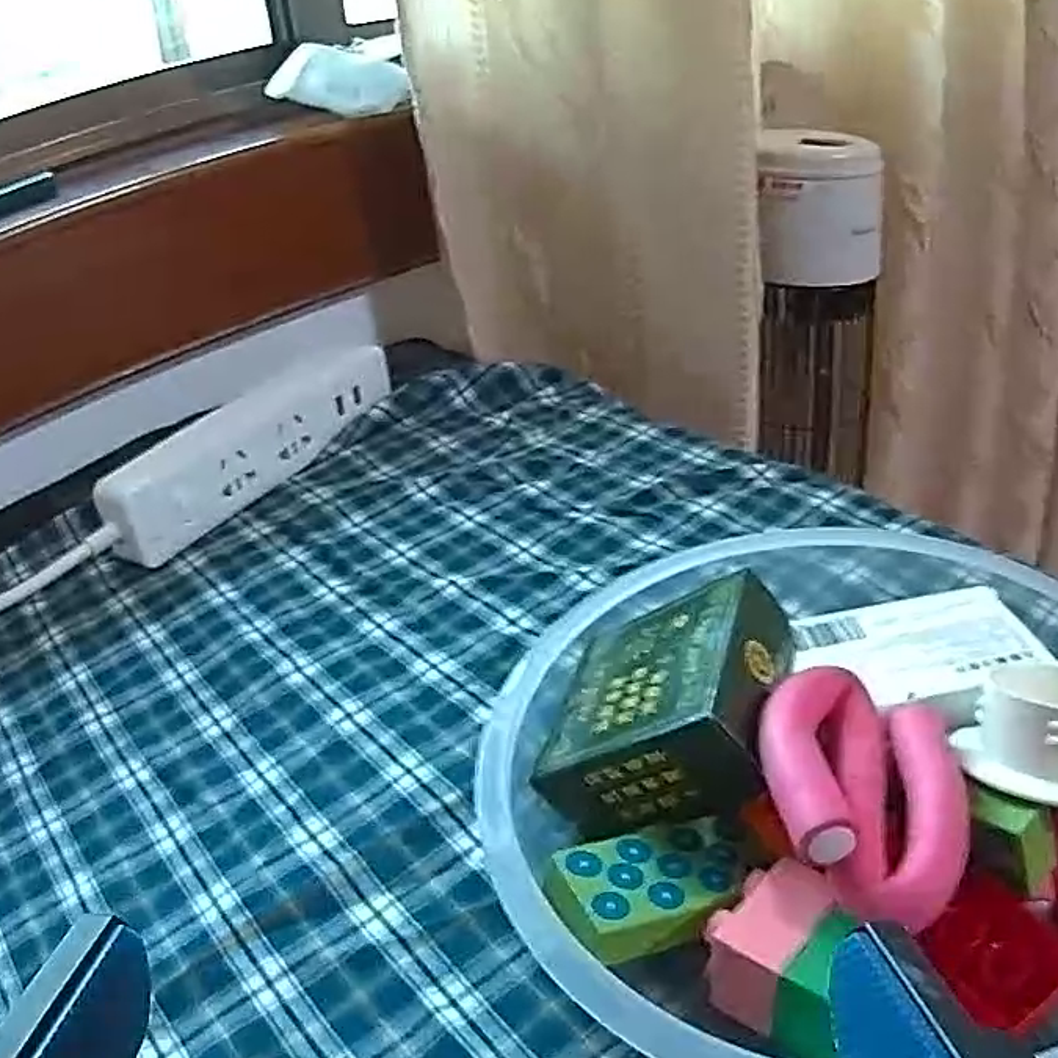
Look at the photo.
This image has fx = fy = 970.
> Which way, up or down in the image, would the white power strip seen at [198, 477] have to slide to end up at the green box seen at [659, 718]?
Down.
> When the green box seen at [659, 718] is moved over to the white power strip, does it end up farther from the camera or closer to it?
Farther.
> Check this for me: is the green box seen at [659, 718] narrower than 0.048 metres?
No.
> The green box seen at [659, 718] is fixed in place; which horizontal direction should the white power strip be shifted to reach it?
Right.
